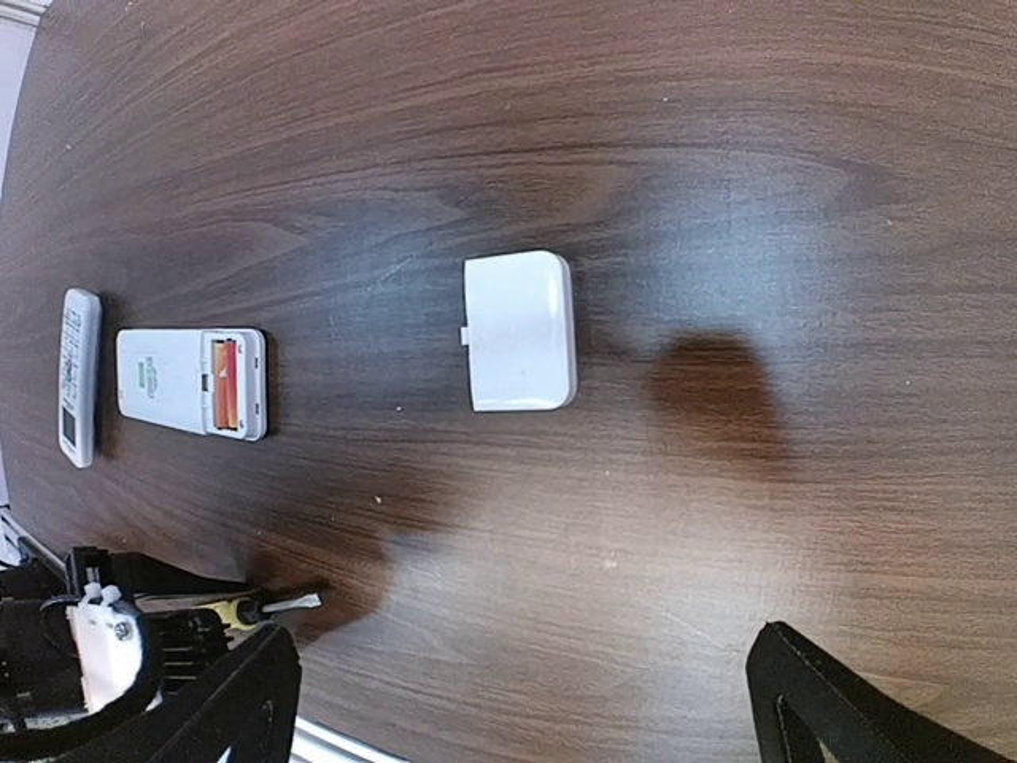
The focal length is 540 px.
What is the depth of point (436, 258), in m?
0.20
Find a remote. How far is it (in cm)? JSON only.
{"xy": [83, 309], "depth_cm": 29.1}
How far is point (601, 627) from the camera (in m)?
0.19
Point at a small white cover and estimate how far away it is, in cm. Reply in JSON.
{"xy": [520, 325], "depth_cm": 18.4}
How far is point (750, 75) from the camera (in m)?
0.16
